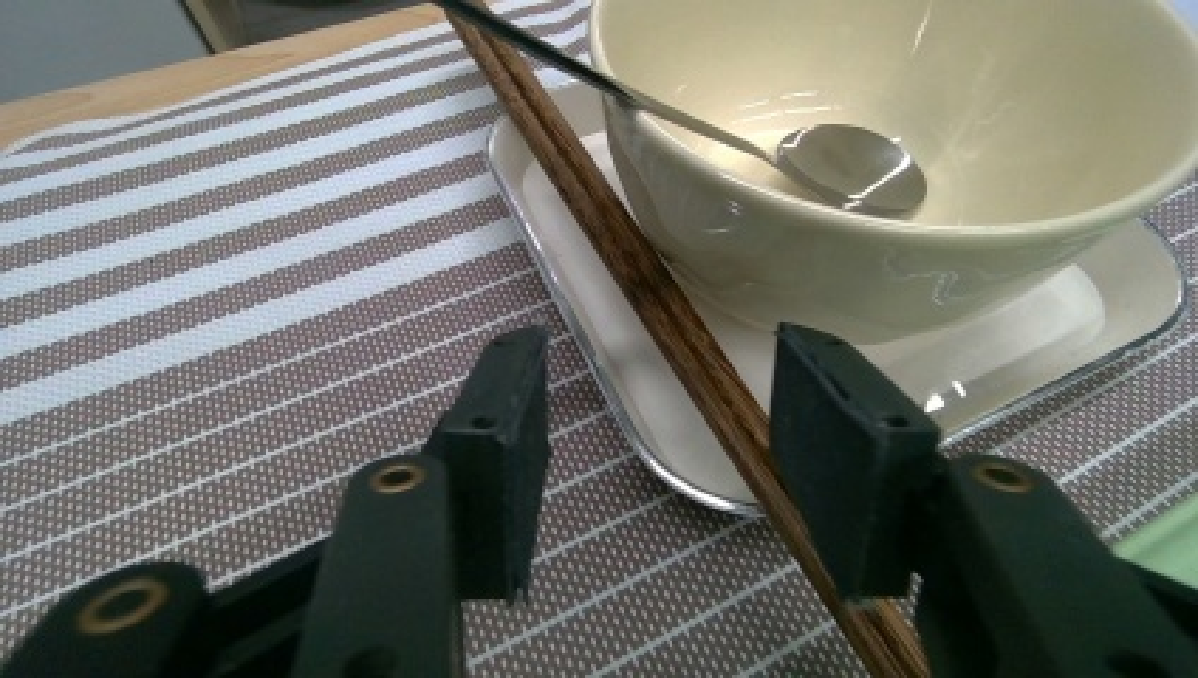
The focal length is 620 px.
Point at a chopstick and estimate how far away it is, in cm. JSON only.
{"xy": [874, 628], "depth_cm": 10.0}
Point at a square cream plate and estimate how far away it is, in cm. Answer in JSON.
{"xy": [976, 368], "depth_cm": 15.5}
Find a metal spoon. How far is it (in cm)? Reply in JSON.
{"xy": [843, 162], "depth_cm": 17.5}
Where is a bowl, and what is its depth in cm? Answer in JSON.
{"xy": [1032, 91], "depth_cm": 15.3}
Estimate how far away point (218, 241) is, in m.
0.187
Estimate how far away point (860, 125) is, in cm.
18.5
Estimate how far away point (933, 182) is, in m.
0.177
